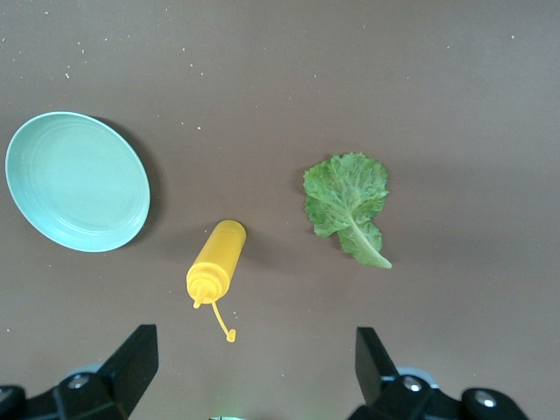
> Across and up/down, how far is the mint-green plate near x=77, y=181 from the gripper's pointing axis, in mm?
The gripper should go 278 mm left and 65 mm up.
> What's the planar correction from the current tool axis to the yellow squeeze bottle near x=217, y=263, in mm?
It's 58 mm left and 22 mm down.
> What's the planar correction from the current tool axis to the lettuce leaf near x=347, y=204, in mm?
The sideways and vertical offset from the gripper's axis to the lettuce leaf near x=347, y=204 is 101 mm right and 36 mm up.
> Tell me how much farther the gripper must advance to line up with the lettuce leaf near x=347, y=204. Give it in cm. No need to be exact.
29 cm or so.
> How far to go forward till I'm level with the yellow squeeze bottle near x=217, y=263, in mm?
Still 207 mm.
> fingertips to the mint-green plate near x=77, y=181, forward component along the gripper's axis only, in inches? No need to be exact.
13 in.
